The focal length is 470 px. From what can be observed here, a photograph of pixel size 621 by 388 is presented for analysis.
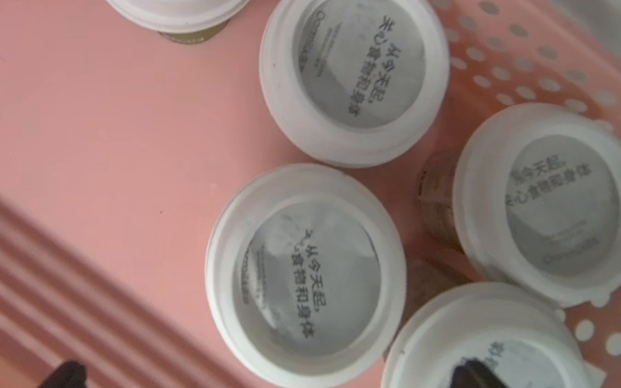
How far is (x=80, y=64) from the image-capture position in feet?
0.706

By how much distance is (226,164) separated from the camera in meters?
0.233

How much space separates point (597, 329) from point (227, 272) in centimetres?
15.6

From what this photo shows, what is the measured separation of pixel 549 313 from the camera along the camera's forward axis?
17.9 cm

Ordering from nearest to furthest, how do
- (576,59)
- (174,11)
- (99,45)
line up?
1. (174,11)
2. (576,59)
3. (99,45)

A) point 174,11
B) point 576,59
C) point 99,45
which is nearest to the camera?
point 174,11

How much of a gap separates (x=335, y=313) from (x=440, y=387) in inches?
1.61

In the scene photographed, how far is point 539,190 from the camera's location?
18.6 centimetres

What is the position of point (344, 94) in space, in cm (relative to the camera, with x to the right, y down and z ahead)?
(1.2, -3.4, 16.9)

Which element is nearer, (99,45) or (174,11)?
(174,11)

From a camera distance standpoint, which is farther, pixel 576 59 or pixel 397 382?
pixel 576 59

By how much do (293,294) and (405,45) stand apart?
0.307 feet

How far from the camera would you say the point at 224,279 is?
0.515 feet

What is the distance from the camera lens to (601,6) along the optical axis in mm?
281

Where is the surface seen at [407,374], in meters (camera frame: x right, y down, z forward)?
(0.031, 0.054, 0.169)

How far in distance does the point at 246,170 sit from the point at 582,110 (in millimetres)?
154

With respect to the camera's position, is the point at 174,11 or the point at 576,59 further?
the point at 576,59

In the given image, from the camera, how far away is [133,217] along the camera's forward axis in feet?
0.737

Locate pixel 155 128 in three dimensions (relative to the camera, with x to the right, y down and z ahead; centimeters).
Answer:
(-7.7, -3.1, 22.5)

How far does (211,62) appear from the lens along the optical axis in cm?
22.9

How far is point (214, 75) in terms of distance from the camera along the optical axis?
0.754 feet

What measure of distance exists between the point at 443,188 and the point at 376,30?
0.244 ft
